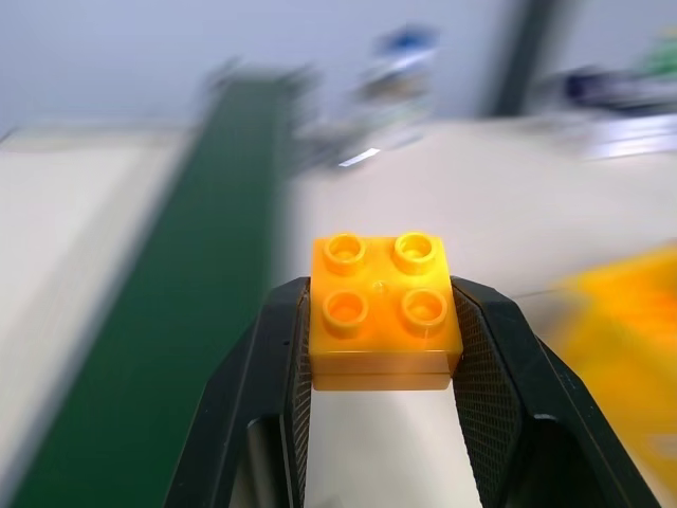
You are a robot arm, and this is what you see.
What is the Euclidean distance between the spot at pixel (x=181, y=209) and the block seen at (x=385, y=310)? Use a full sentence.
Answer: The actual distance between the spot at pixel (x=181, y=209) and the block seen at (x=385, y=310) is close to 20 cm.
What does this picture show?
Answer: It shows a close view of a toy brick held between two dark gripper fingers, with a dark green strip, a yellow object and other out-of-focus items on a pale surface behind it.
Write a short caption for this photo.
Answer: A black gripper holds an orange toy brick above a blurry pale tabletop.
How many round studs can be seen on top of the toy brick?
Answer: There are four round studs on top of the brick.
